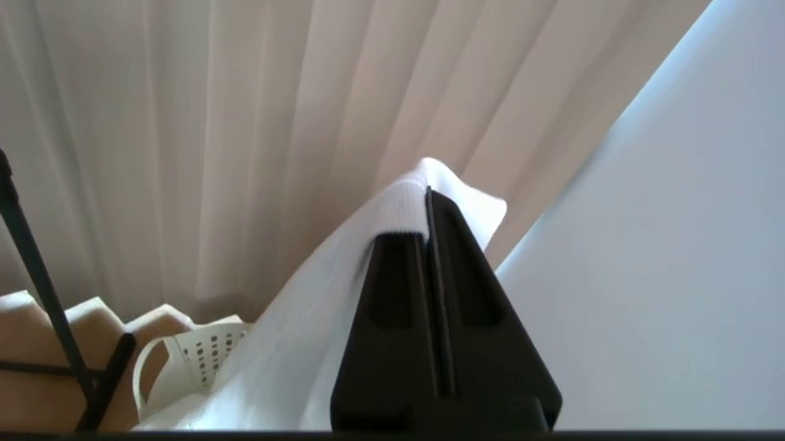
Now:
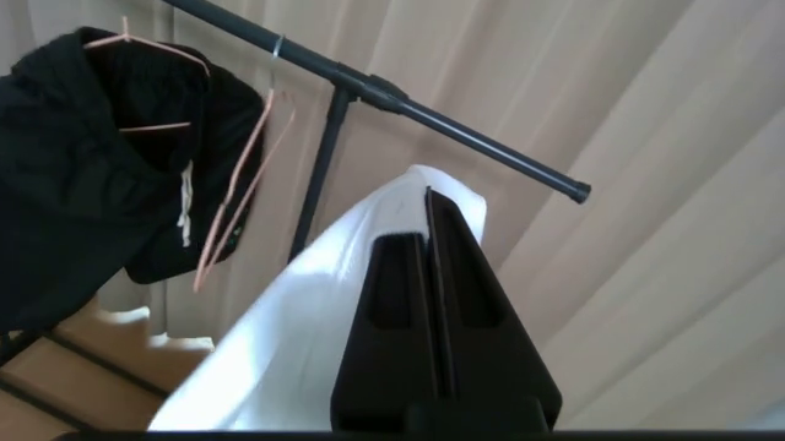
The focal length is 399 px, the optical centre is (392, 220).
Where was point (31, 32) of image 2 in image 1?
out of view
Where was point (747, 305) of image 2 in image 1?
[547, 61]
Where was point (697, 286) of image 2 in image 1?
[498, 50]
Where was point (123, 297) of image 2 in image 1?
out of view
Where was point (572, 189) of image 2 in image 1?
out of view
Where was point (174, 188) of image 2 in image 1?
out of view
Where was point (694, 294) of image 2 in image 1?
[498, 61]
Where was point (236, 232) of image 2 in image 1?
out of view
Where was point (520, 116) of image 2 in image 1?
out of view
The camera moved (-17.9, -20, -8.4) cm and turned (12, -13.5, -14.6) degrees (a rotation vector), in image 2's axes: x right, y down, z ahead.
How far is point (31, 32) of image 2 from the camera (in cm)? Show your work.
Match in image 1: out of view, so can't triangulate
Estimated depth: about 91.1 cm
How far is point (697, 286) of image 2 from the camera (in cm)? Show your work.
Match in image 1: (498, 50)
Lens distortion: small
Without the rotation = (498, 50) rotated by (-12, 13.5, 14.6) degrees = (629, 174)
Parallax in y = 174 - 286 = -112 px
Pixels from centre = 174 - 220 = -46 px
Depth = (focal length * move down - pixels from centre * move ahead) / parallax = (399 * (-20) - (-46) * (-8.4)) / (-112) = (-7980 - 386.4) / (-112) = -8366.4 / (-112) = 74.7 cm
